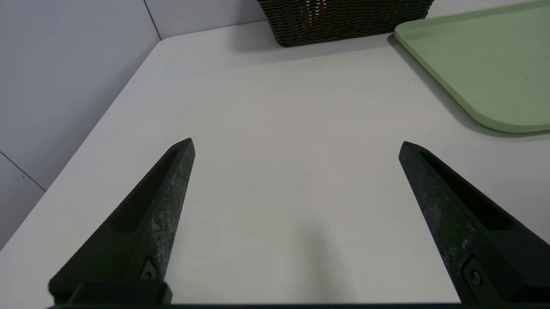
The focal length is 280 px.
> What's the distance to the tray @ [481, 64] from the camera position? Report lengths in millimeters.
325 millimeters
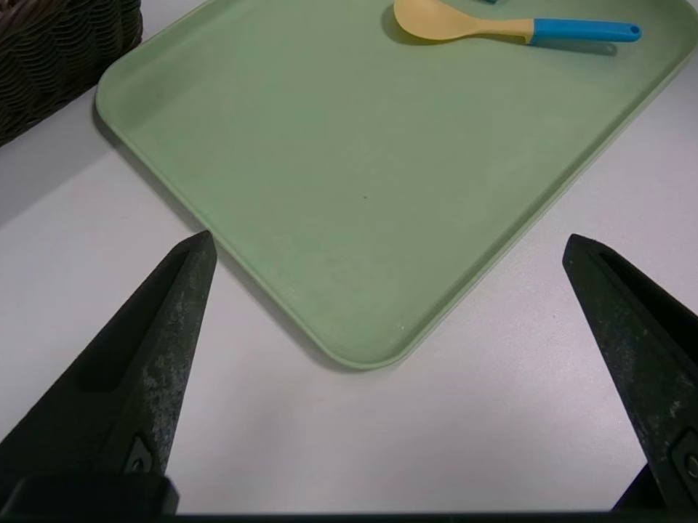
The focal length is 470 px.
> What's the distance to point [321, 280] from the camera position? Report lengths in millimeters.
286 millimeters
